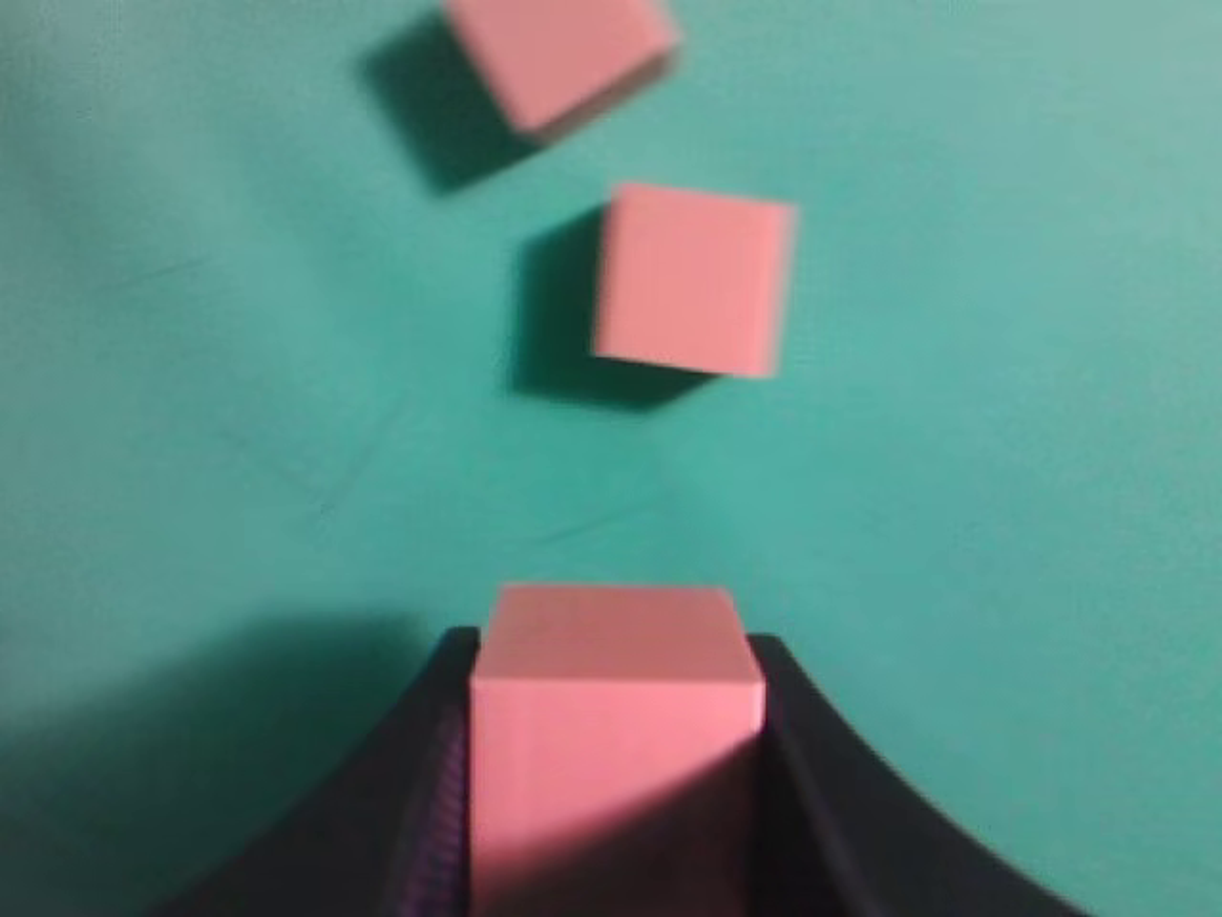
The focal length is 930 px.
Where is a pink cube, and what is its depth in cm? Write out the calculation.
Location: (617, 696)
Endpoints: (472, 750), (751, 750)
Span in the image = 751 − 472 = 279 px
Physical span ≈ 2.8 cm
Depth = focal length × physical span / span in the image = 930 × 2.8 / 279 = 9.3 cm
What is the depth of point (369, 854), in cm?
7.1
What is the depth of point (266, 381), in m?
0.200
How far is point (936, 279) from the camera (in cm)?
18.7
